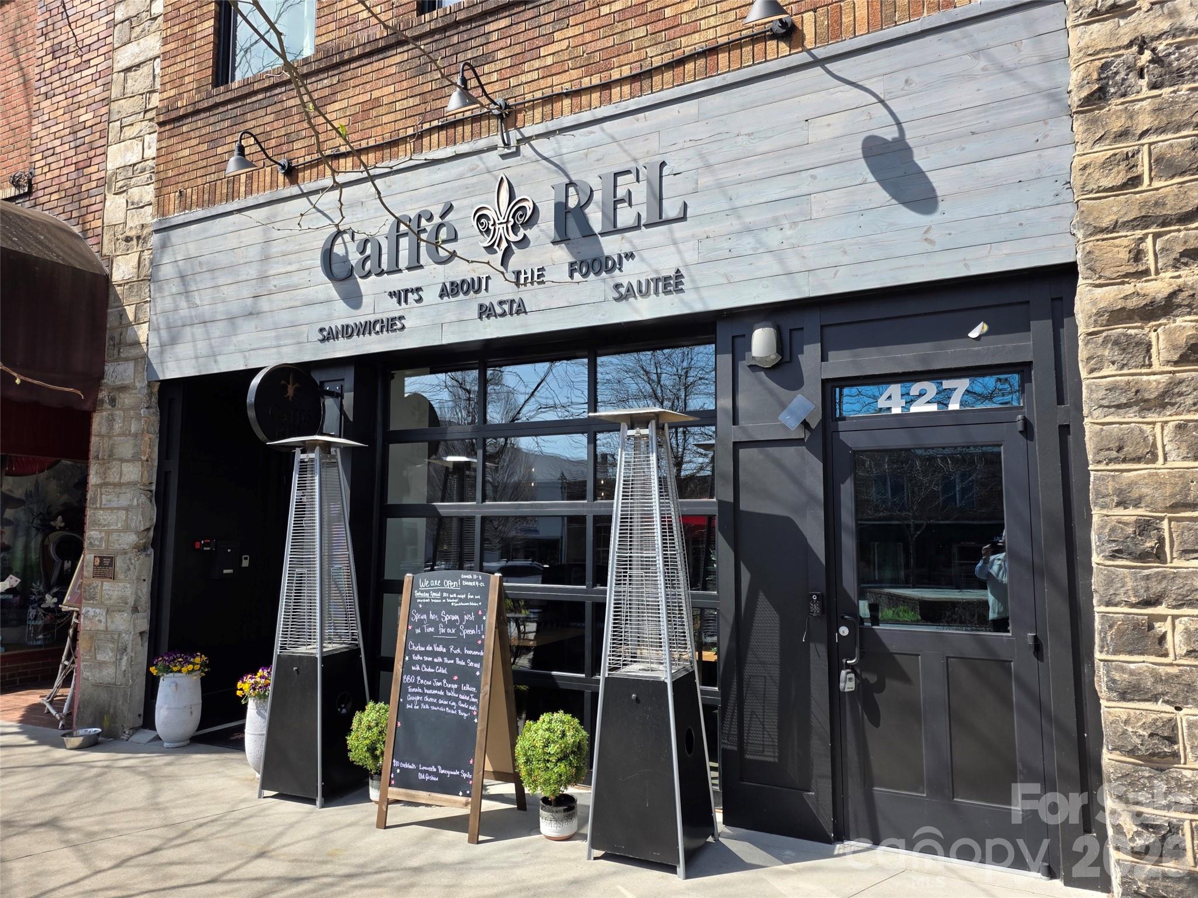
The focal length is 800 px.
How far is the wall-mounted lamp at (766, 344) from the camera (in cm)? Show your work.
Opposite edges: (766, 321), (766, 368)
Real size ~ 25.5 cm
Size in the image = 368 - 321 = 47 px
Depth = focal length * real size / size in the image = 800 * 25.5 / 47 = 434.0 cm
